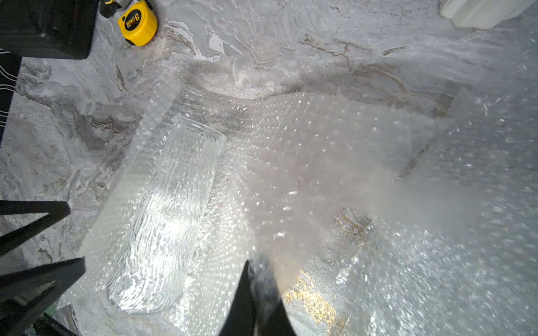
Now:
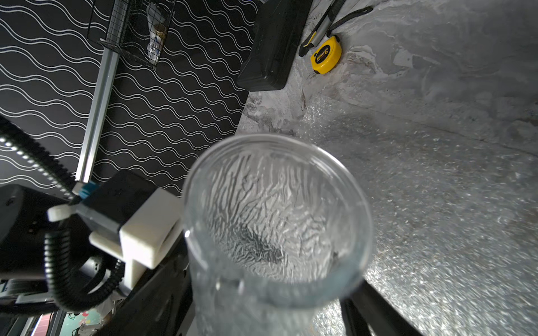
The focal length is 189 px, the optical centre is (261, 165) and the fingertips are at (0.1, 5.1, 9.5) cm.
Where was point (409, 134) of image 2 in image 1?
[230, 116]
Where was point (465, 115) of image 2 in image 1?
[262, 99]
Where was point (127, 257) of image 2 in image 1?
out of view
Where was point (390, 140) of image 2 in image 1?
[217, 123]
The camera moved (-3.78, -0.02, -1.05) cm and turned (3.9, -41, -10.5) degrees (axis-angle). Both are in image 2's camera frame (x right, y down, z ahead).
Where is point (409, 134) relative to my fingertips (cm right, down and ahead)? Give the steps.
Same point in image 1: (230, 116)
Lens distortion: small, but non-square pixels can throw off triangulation
Depth: about 24.4 cm
Right of the camera: about 19.2 cm
Down from the camera: about -3.7 cm
Offset = (right, down, depth) - fingertips = (19.2, -3.7, 24.4) - (0.1, 5.1, 9.5) = (19.1, -8.8, 14.9) cm
Is that point where the fingertips would close? no
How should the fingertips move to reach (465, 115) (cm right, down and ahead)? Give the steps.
Same point in image 1: (262, 99)
Lens distortion: small, but non-square pixels can throw off triangulation
Depth: about 20.4 cm
Right of the camera: about 22.2 cm
Down from the camera: about -5.0 cm
Offset = (right, down, depth) - fingertips = (22.2, -5.0, 20.4) - (0.1, 5.1, 9.5) = (22.1, -10.1, 10.9) cm
Is that point where the fingertips would close? no
